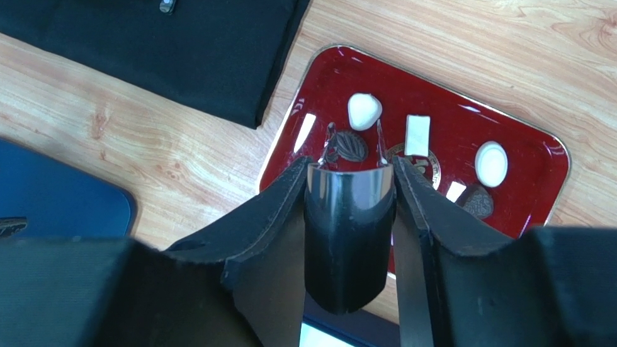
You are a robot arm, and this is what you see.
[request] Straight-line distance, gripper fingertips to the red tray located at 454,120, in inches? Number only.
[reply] 9.1
